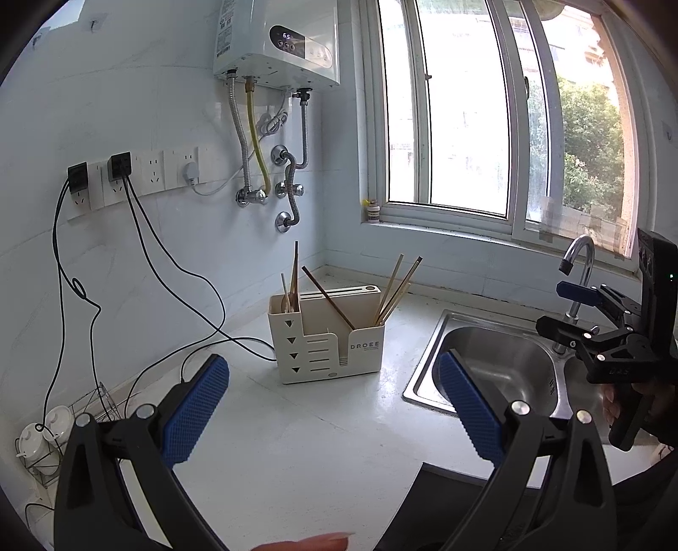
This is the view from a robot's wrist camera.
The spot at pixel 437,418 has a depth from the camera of 40.2 centimetres.
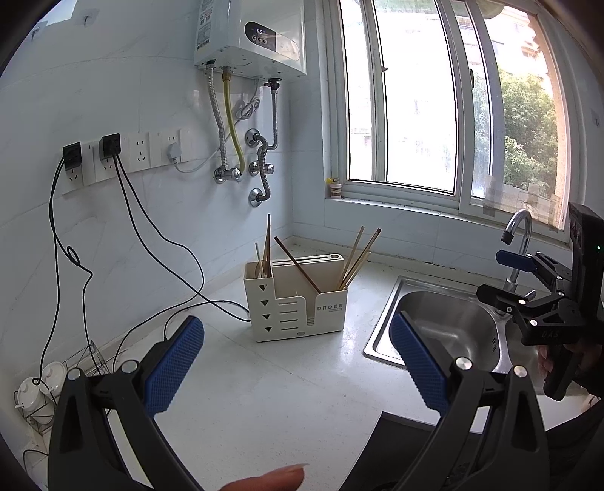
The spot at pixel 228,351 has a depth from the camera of 47.1 centimetres.
